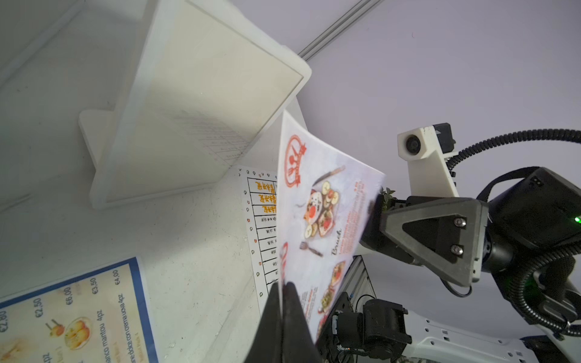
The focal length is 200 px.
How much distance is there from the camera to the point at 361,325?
1.371 feet

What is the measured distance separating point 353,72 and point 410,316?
67.2 centimetres

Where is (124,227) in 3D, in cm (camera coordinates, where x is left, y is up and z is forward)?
(17.8, -5.1, 22.5)

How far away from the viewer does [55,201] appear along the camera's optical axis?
18.9 centimetres

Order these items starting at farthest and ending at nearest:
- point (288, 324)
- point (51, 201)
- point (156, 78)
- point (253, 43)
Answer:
1. point (51, 201)
2. point (253, 43)
3. point (156, 78)
4. point (288, 324)

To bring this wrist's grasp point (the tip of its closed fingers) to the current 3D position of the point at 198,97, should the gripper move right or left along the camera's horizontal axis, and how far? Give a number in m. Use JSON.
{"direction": "left", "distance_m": 0.073}

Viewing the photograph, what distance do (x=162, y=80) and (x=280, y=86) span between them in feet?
0.380

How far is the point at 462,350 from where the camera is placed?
0.355 meters

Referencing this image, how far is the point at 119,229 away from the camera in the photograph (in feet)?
0.727

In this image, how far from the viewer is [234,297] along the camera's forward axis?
301 millimetres

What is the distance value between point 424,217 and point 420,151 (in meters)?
0.077

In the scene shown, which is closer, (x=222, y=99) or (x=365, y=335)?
(x=222, y=99)

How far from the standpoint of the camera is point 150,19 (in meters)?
0.111

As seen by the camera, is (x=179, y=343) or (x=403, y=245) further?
(x=179, y=343)

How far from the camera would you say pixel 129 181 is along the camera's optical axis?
0.208 m

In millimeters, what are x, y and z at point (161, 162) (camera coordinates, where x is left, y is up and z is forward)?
(129, 15, 212)

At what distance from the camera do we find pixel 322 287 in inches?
5.31

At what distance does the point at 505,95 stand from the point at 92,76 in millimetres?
842

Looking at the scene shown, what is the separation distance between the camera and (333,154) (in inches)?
4.54

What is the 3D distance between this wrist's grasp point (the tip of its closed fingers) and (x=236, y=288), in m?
0.249

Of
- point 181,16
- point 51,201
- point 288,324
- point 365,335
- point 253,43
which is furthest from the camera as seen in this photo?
point 365,335

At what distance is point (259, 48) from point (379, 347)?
481mm

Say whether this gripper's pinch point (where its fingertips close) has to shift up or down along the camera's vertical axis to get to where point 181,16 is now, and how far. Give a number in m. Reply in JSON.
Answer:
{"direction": "up", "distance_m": 0.137}

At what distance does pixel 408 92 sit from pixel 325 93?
0.899 feet

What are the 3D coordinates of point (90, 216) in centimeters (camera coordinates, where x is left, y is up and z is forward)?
(19.7, -3.6, 20.5)

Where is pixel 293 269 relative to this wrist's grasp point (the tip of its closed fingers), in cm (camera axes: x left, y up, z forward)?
(-0.4, 0.8, 0.7)

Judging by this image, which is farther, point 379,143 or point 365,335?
point 379,143
